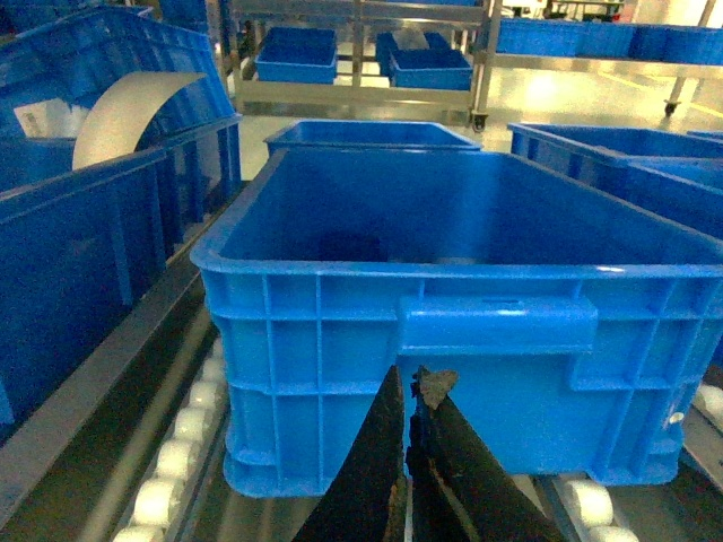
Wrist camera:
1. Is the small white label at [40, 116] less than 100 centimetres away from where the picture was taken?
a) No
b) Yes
b)
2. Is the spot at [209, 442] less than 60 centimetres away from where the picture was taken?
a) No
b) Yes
b)
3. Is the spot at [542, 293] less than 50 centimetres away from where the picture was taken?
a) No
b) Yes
b)
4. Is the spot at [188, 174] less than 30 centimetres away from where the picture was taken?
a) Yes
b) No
b)
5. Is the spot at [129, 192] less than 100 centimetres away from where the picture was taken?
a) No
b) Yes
b)
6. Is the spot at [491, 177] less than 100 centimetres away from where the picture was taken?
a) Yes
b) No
a)
